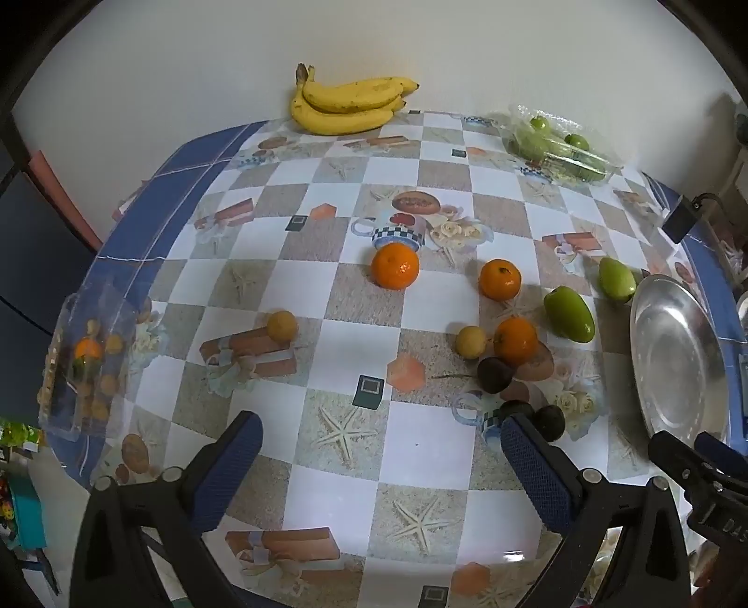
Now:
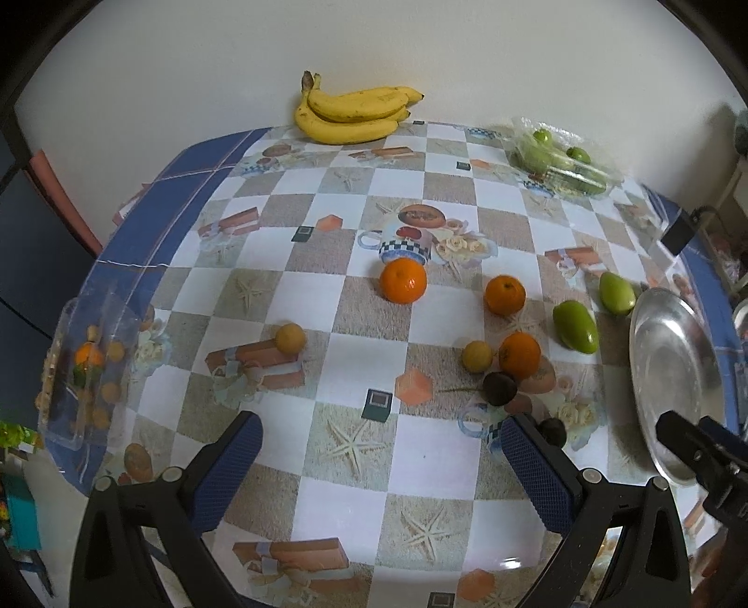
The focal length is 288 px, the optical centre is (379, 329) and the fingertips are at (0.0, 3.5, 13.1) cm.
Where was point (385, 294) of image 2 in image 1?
[377, 280]
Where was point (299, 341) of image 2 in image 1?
[291, 329]
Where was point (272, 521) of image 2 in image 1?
[264, 509]
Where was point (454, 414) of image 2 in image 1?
[447, 401]
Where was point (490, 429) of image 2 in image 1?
[484, 416]
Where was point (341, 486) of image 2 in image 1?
[332, 474]
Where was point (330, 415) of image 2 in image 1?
[321, 402]
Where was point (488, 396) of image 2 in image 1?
[483, 383]
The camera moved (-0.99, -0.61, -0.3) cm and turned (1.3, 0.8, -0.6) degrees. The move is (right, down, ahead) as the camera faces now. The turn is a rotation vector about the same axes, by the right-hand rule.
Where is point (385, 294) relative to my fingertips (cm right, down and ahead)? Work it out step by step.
In image 1: (377, 280)
Lens distortion: small
Without the rotation = (377, 280) rotated by (-1.3, -0.8, 0.6) degrees = (373, 287)
Shift in x = 373 − 385 = -12 px
Pixels from centre = 373 − 379 = -6 px
Depth = (focal length × move right − pixels from centre × move ahead) / shift = (288 × (-0.99) − (-6) × (-0.3)) / (-12) = (-285.12 − 1.8) / (-12) = -286.92 / (-12) = 23.9 cm
Right of the camera = (x − centre x) × depth / focal length = (385 − 379) × 23.9 / 288 = 0.5 cm
Down from the camera = (y − centre y) × depth / focal length = (294 − 329) × 23.9 / 288 = -2.9 cm
From the fingertips = (right, down, depth) − fingertips = (0.5, -2.9, 23.9) − (0.0, 3.5, 13.1) = (0.5, -6.4, 10.8) cm
Between the fingers? no
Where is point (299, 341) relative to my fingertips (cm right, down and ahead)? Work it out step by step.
In image 1: (291, 329)
Lens distortion: too large to triangulate
Depth by eye ≈ 22.7 cm
Right of the camera ≈ -6.5 cm
Down from the camera ≈ 1.0 cm
From the fingertips = (right, down, depth) − fingertips = (-6.5, 1.0, 22.7) − (0.0, 3.5, 13.1) = (-6.5, -2.5, 9.6) cm
Between the fingers? no
